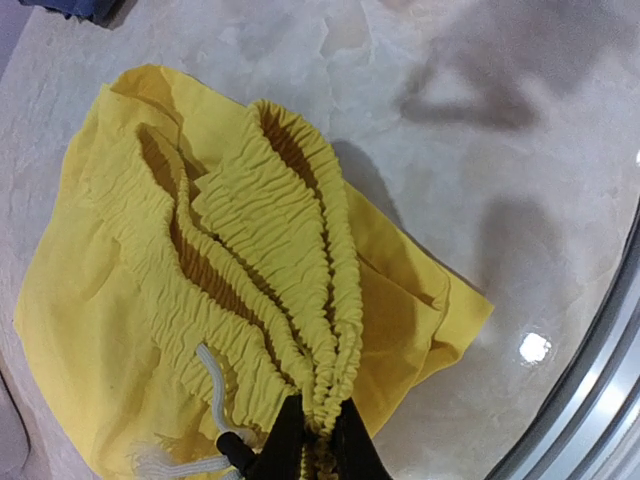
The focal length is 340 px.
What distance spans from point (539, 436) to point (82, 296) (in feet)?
0.90

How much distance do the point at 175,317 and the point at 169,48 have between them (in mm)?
194

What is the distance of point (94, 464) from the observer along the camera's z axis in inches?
6.75

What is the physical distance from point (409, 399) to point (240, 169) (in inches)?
5.60

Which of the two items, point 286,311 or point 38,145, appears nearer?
point 286,311

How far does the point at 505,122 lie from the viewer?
150 mm

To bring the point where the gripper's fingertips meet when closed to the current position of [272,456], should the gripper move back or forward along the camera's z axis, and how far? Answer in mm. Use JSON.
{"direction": "back", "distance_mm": 31}

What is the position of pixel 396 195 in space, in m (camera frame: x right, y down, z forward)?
(0.039, -0.020, 0.166)

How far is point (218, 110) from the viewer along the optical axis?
190 millimetres

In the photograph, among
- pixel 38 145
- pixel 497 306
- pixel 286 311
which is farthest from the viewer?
pixel 38 145

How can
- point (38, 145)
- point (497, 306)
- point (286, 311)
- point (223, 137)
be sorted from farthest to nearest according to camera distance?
point (38, 145), point (223, 137), point (497, 306), point (286, 311)

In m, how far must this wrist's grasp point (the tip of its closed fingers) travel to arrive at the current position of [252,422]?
0.05

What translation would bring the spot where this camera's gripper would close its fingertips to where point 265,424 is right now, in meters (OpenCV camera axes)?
(-0.022, 0.028, 0.036)

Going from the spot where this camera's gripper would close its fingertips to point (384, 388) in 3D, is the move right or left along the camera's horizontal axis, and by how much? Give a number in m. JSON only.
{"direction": "right", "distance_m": 0.029}

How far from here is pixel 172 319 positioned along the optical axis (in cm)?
14.7

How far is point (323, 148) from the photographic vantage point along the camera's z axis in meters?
0.13

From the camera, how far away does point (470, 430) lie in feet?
0.50

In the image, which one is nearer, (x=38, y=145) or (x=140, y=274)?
(x=140, y=274)

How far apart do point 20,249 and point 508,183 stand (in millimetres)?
434

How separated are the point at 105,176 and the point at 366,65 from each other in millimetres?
157

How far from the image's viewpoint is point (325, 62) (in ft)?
0.58

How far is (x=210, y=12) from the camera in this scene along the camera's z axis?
0.663 feet

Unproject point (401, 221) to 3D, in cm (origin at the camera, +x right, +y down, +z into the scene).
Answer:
(4.1, -0.7, 16.5)

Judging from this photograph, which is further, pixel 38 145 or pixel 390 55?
pixel 38 145

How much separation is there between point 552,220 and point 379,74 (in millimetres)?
118

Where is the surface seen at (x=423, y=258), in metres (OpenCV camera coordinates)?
(0.049, 0.011, 0.152)

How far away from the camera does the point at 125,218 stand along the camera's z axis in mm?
157
